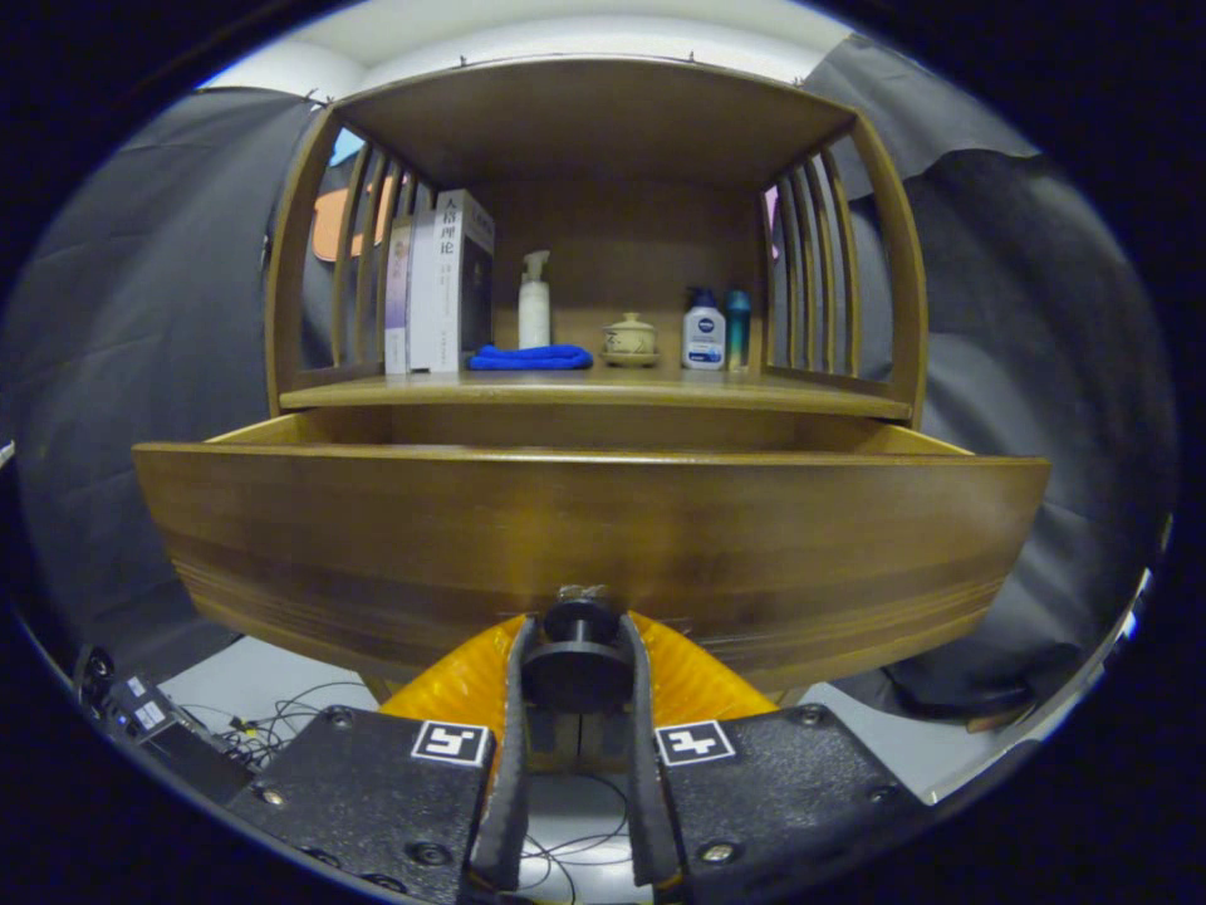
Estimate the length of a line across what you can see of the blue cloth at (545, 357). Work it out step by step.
Actual size ≈ 14.3 cm
Opposite edges: (472, 357), (592, 357)
Size in pixels = 592 - 472 = 120 px
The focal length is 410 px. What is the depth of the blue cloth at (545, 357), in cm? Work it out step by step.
Depth = focal length × actual size / size in pixels = 410 × 14.3 / 120 = 48.9 cm
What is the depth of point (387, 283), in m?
0.418
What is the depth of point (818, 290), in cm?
40.4
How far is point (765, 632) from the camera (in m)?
0.160
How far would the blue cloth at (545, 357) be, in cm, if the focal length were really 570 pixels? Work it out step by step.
Depth = focal length × actual size / size in pixels = 570 × 14.3 / 120 = 67.9 cm
